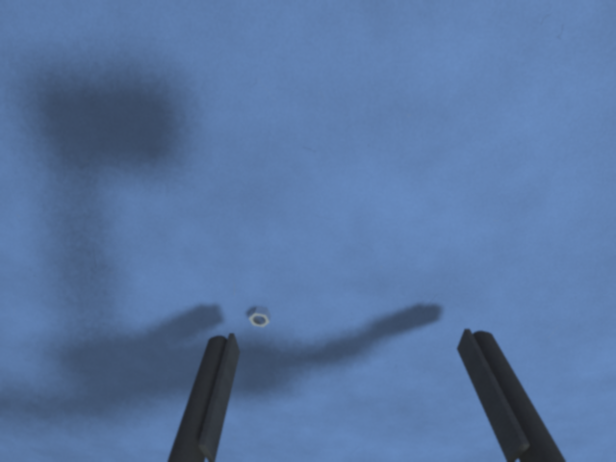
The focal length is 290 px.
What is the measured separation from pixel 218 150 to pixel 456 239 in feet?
0.343

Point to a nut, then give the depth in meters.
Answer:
(258, 319), 0.158 meters

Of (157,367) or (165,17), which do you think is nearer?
(165,17)

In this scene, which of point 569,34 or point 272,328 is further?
point 272,328

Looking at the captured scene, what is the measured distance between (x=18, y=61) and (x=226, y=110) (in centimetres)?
7.1

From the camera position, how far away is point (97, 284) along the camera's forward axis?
0.154 m

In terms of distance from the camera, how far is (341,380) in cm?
18.7

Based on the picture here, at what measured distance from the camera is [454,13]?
0.086 m

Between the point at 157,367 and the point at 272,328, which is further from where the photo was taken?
the point at 157,367

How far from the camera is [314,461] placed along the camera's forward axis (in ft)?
0.831

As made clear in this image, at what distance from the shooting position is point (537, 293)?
14.0 cm

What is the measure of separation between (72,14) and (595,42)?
159mm

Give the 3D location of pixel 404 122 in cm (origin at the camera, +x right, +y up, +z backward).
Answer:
(3.4, 3.8, -10.3)

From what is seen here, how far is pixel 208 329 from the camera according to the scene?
168 mm

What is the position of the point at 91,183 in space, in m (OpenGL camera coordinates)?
(-0.090, 0.020, -0.122)

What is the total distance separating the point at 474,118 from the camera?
0.101 metres

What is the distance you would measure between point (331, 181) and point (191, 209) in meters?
0.061

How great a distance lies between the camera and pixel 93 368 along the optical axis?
0.643 ft
